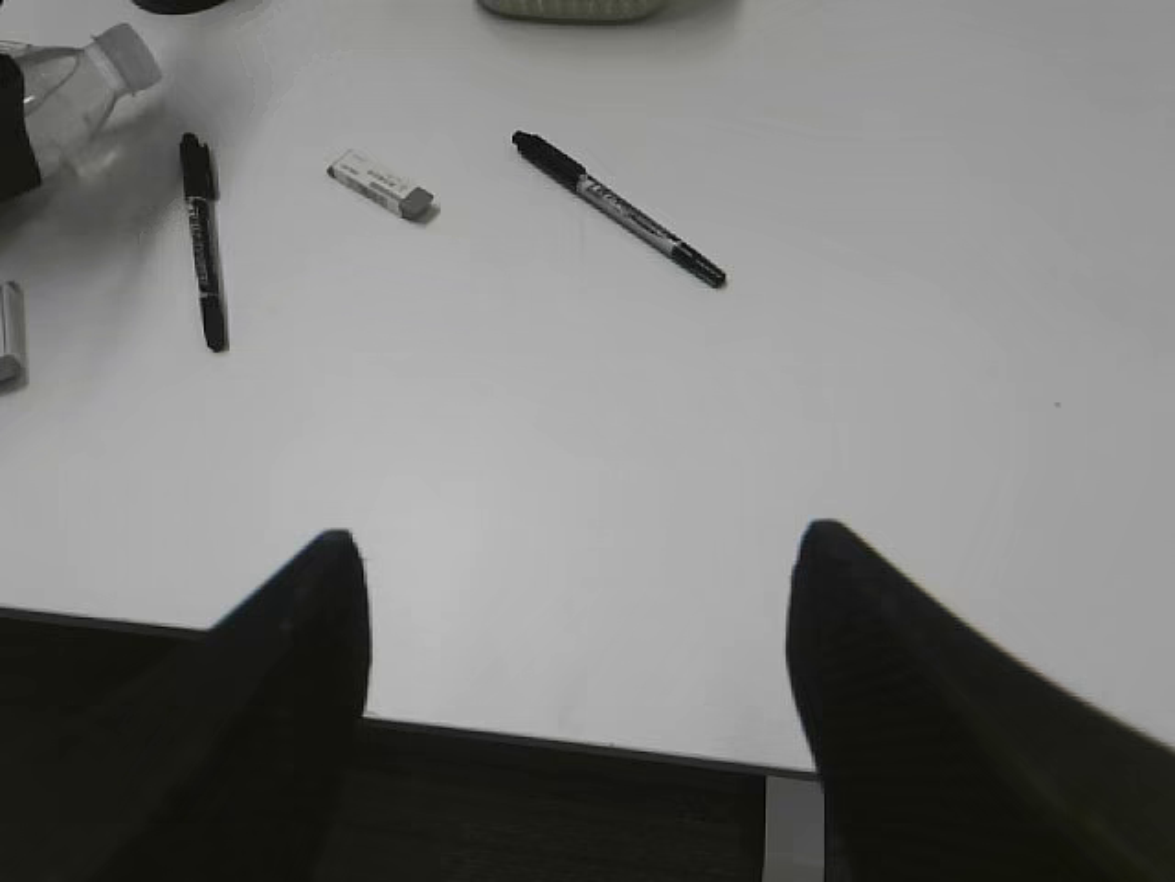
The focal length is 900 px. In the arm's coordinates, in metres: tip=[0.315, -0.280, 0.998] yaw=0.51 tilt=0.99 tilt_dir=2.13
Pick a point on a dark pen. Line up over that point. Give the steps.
Dark pen: pixel (193, 155)
Where the gripper would land: (621, 826)
Offset right in the picture ≈ -0.206 m
Offset up in the picture ≈ 0.317 m
Picture right, in the arm's axes = (cos(yaw), sin(yaw)) = (cos(0.51), sin(0.51)) = (0.873, 0.488)
Picture up, in the arm's axes = (-sin(yaw), cos(yaw)) = (-0.488, 0.873)
Move = offset right × picture right + offset up × picture up = -0.206 × (0.873, 0.488) + 0.317 × (-0.488, 0.873) = (-0.335, 0.176) m
Target = tip + move = (0.315, -0.280) + (-0.335, 0.176) = (-0.020, -0.104) m
Length of the move = √((-0.335)² + 0.176²) = 0.378 m
Lined up before the move (within 0.02 m)? 0.378 ≥ 0.02, so no
